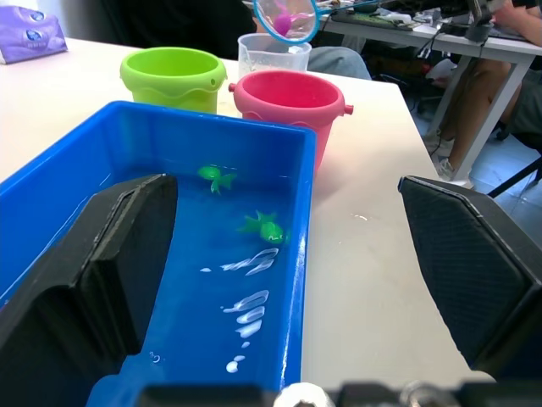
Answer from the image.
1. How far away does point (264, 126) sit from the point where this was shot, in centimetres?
28.7 centimetres
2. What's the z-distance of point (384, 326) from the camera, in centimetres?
22.8 centimetres
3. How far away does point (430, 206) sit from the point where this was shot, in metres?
0.083 metres
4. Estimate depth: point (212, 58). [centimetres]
38.3 centimetres
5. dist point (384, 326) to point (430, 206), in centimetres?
17.3 centimetres
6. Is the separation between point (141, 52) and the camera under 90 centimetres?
Yes
